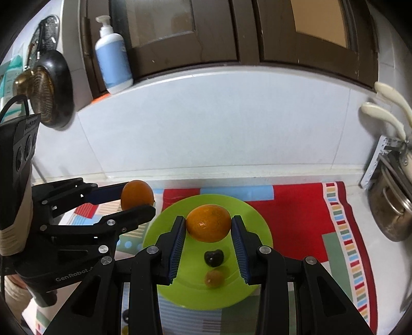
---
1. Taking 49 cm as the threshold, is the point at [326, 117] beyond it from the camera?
no
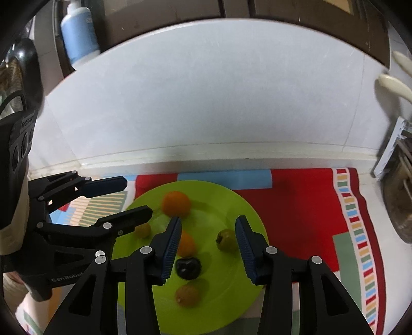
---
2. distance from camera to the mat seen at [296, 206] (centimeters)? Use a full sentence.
The range from the camera to the mat seen at [296, 206] is 20.9 cm.
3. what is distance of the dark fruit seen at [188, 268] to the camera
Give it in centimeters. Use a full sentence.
The estimated depth of the dark fruit seen at [188, 268] from the camera is 15.0 cm.
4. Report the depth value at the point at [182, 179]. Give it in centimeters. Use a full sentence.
The range from the camera to the point at [182, 179] is 26.1 cm.
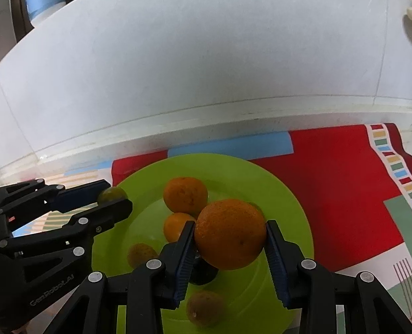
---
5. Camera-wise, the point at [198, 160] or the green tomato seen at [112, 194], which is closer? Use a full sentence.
Depth-wise, of the point at [198, 160] and the green tomato seen at [112, 194], the nearer is the green tomato seen at [112, 194].
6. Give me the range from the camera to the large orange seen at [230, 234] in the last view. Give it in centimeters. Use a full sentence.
The z-distance from the camera to the large orange seen at [230, 234] in the last view is 9.6 cm.
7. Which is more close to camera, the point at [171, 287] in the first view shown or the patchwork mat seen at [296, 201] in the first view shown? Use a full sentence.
From the camera's viewpoint, the closer of the point at [171, 287] in the first view shown and the patchwork mat seen at [296, 201] in the first view shown is the point at [171, 287] in the first view shown.
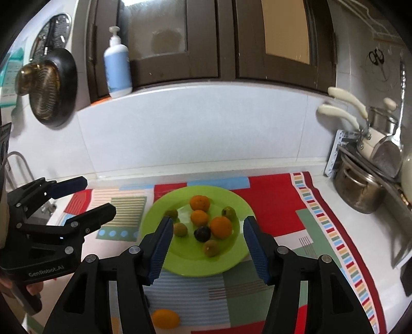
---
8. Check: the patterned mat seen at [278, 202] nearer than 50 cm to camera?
yes
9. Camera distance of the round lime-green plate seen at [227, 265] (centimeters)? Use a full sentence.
The camera is separated from the round lime-green plate seen at [227, 265] by 21.6 cm.
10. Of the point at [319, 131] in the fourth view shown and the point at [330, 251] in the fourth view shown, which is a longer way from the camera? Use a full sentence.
Comparing the point at [330, 251] in the fourth view shown and the point at [319, 131] in the fourth view shown, the more distant object is the point at [319, 131] in the fourth view shown.
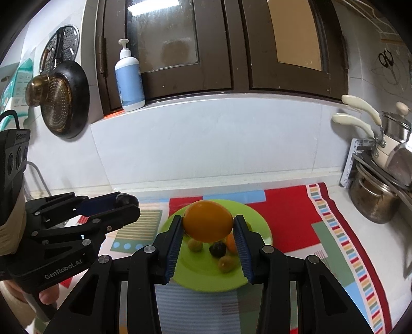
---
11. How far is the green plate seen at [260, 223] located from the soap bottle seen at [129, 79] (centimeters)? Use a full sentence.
The real-world distance between the green plate seen at [260, 223] and the soap bottle seen at [129, 79] is approximately 41.6 cm.
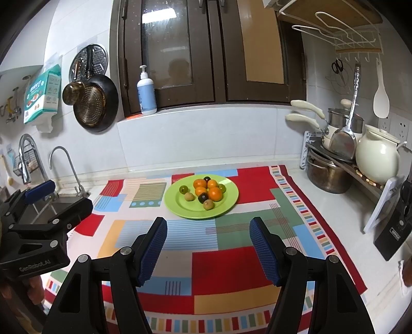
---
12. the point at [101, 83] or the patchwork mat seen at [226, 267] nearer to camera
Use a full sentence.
For the point at [101, 83] versus the patchwork mat seen at [226, 267], closer to the camera is the patchwork mat seen at [226, 267].
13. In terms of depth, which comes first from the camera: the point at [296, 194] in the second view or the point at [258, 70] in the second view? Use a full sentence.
The point at [296, 194] in the second view and the point at [258, 70] in the second view differ in depth, and the closer of them is the point at [258, 70] in the second view.
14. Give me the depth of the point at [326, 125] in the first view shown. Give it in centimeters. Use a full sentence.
The z-distance from the camera to the point at [326, 125] in the first view shown is 23.4 cm.
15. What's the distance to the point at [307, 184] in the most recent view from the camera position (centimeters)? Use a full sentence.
The point at [307, 184] in the most recent view has a depth from the camera of 48.7 cm.
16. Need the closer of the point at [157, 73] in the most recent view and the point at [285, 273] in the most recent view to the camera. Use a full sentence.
Looking at the point at [157, 73] in the most recent view and the point at [285, 273] in the most recent view, what sits nearer the lens is the point at [285, 273] in the most recent view.
